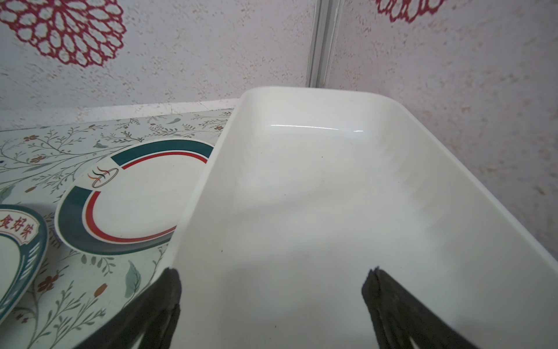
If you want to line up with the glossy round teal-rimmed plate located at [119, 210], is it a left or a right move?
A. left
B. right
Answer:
A.
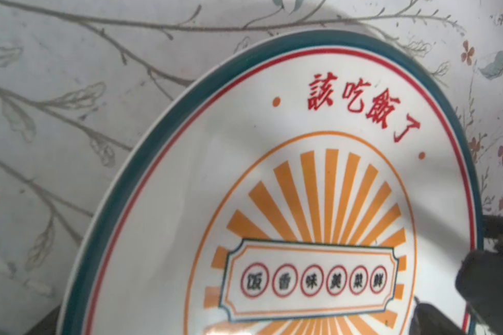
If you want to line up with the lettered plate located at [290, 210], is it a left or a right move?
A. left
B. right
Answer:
B.
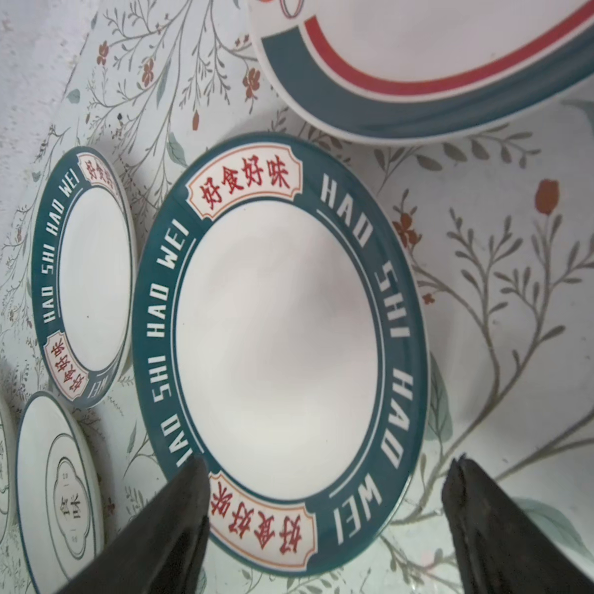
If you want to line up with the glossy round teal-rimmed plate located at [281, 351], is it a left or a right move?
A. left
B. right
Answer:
A.
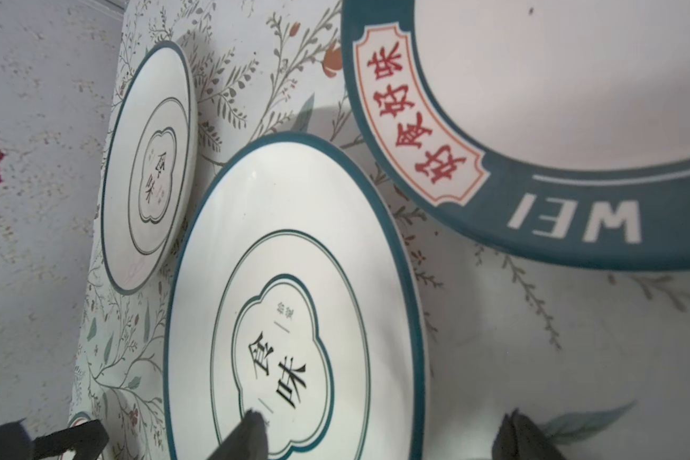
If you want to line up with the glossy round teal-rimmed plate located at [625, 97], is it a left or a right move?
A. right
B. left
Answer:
A.
